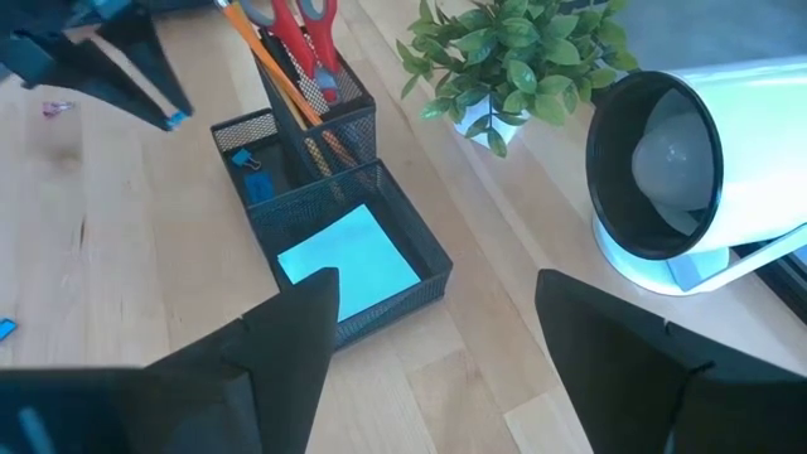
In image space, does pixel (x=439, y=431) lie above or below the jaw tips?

Below.

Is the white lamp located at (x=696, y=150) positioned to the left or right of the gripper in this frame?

Right.

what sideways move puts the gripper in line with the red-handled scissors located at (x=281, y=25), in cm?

Left: 8.4 cm.

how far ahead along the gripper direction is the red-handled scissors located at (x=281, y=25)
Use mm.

Roughly 176 mm.

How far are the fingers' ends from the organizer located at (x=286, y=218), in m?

Roughly 0.228 m.

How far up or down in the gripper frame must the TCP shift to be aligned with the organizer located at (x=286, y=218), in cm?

Down: 4.9 cm.

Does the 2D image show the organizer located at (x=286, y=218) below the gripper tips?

No.

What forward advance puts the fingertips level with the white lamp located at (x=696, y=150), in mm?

Roughly 132 mm.

